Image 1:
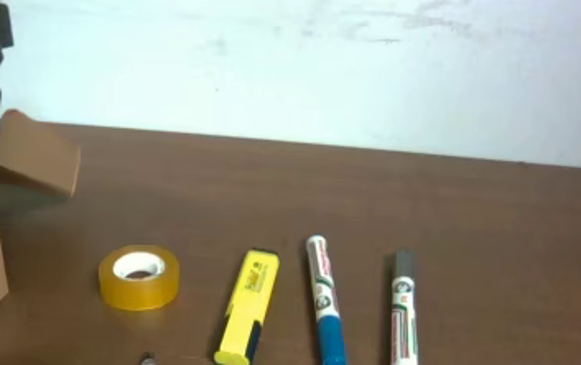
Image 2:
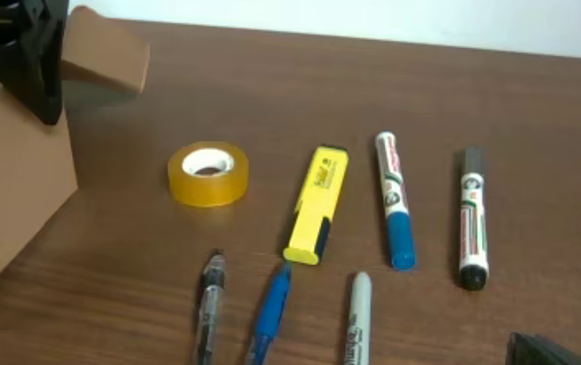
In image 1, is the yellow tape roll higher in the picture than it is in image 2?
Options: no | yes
no
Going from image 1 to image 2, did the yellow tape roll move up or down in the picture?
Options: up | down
up
